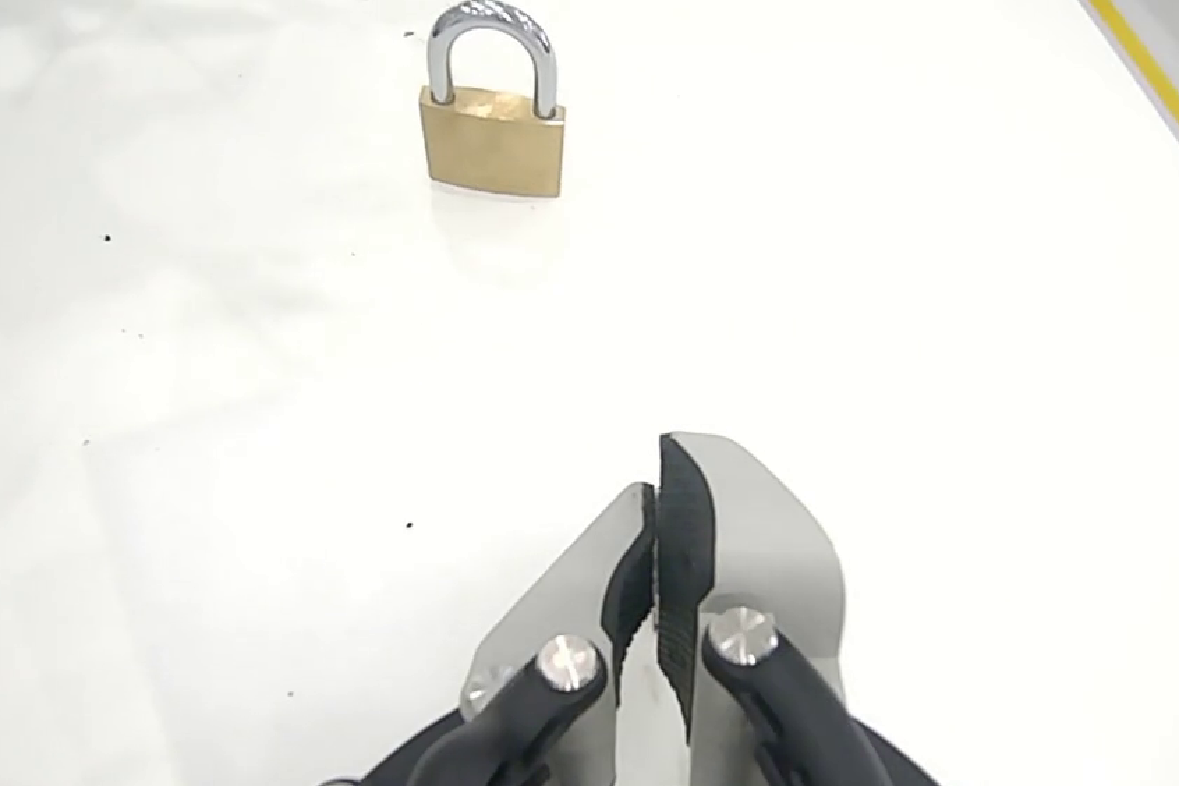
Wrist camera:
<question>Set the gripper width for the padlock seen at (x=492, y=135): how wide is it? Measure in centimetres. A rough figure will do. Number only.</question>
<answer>4</answer>
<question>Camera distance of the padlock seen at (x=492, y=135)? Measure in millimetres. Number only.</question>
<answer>206</answer>
